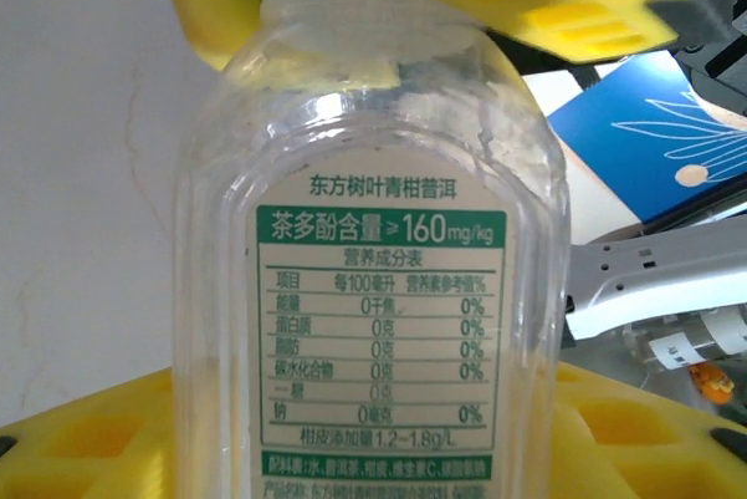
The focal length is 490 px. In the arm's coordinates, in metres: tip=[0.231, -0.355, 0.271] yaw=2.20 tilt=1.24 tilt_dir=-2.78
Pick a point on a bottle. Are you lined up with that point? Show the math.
Bottle: pixel (372, 225)
Spot straight below the gripper: below the picture
Gap right in the picture: about -0.026 m
Gap up in the picture: about 0.004 m
Picture right, in the arm's axes = (cos(yaw), sin(yaw)) = (cos(2.20), sin(2.20)) = (-0.589, 0.808)
Picture up, in the arm's axes = (-sin(yaw), cos(yaw)) = (-0.808, -0.589)
Move = gap right * picture right + gap up * picture up = -0.026 * (-0.589, 0.808) + 0.004 * (-0.808, -0.589) = (0.012, -0.023) m
Target = tip + move = (0.231, -0.355) + (0.012, -0.023) = (0.243, -0.378) m
Distance to move = sqrt(0.012^2 + (-0.023)^2) = 0.026 m
Lined up (within 0.02 m)? 0.026 >= 0.02, so no
